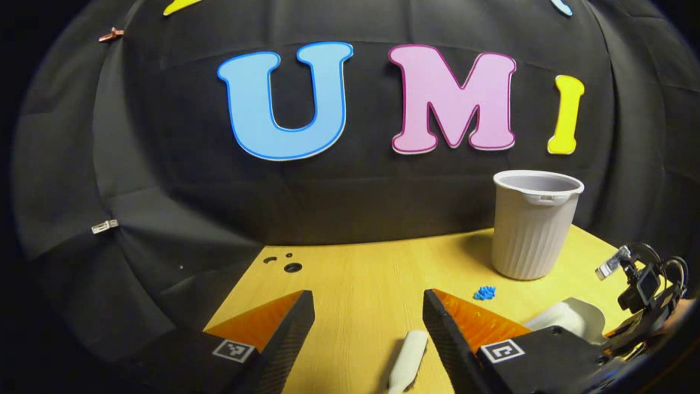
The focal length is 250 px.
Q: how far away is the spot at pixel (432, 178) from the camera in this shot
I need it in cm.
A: 55.9
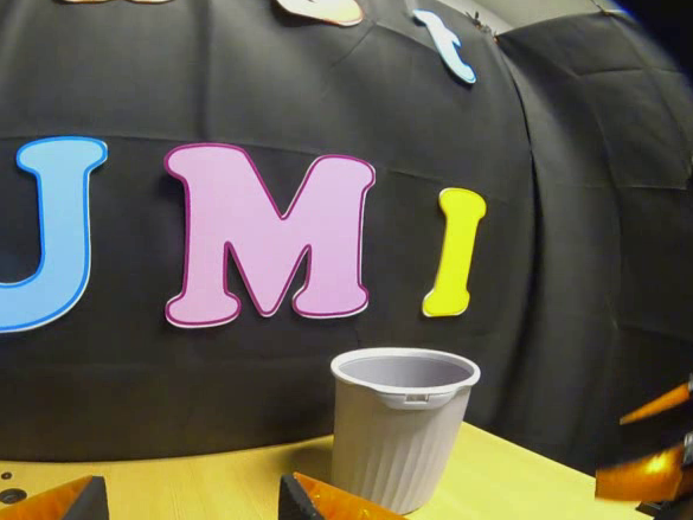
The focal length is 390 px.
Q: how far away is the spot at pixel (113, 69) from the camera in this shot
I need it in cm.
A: 39.3
